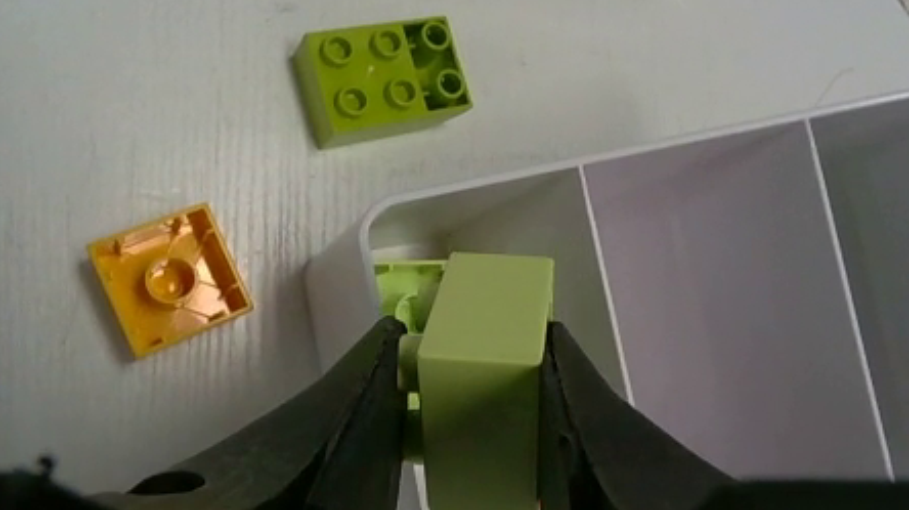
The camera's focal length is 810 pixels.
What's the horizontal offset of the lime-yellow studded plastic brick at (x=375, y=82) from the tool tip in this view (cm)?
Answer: 3.5 to the left
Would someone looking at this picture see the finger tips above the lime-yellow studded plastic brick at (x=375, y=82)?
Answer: no
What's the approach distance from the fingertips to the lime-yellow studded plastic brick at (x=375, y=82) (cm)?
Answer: 11.3
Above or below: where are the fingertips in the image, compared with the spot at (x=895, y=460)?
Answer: above
